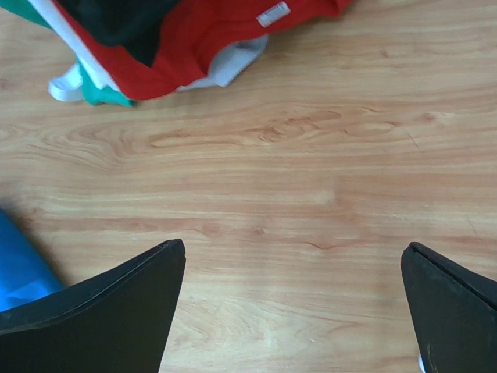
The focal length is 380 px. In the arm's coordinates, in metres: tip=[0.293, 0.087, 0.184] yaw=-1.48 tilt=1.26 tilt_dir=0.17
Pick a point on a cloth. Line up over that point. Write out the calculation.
Cloth: at (3, 269)
Spot straight below the gripper: (347, 301)
Error right in the image ≈ -0.323 m
Error up in the image ≈ 0.035 m
Image right, in the arm's axes = (cos(yaw), sin(yaw)) = (cos(-1.48), sin(-1.48)) = (0.091, -0.996)
Image up, in the arm's axes = (-sin(yaw), cos(yaw)) = (0.996, 0.091)
Move = error right · image right + error up · image up = -0.323 · (0.091, -0.996) + 0.035 · (0.996, 0.091) = (0.005, 0.325) m
New position = tip + move = (0.293, 0.087) + (0.005, 0.325) = (0.298, 0.412) m
Distance to move = √(0.005² + 0.325²) = 0.325 m
Lined up to begin with (within 0.02 m)? 0.325 ≥ 0.02, so no
